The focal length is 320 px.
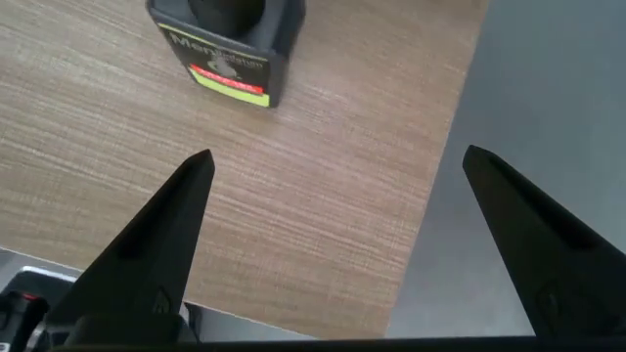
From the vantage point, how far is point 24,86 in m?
0.21

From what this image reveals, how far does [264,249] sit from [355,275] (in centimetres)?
7.3

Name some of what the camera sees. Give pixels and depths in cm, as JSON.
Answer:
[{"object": "dark bottle", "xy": [230, 49], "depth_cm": 13.8}]

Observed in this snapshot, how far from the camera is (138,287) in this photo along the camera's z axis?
68mm

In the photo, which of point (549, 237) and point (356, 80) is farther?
point (356, 80)

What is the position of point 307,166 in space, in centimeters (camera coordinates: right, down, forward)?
(-0.3, -0.6, 24.0)

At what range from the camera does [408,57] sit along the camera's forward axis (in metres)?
0.26

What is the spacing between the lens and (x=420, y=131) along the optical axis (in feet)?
0.84

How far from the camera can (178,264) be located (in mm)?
89

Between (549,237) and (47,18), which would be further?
(47,18)

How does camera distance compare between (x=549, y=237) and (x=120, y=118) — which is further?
(x=120, y=118)

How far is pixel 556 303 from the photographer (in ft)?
0.25

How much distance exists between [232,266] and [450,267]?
3.169 feet

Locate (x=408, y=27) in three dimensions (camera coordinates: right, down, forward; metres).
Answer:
(0.077, -0.119, 0.255)

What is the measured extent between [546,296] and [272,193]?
180mm

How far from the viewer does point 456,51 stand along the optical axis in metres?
0.26

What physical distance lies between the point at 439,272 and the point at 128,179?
1013 millimetres

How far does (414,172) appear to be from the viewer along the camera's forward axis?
0.26 meters
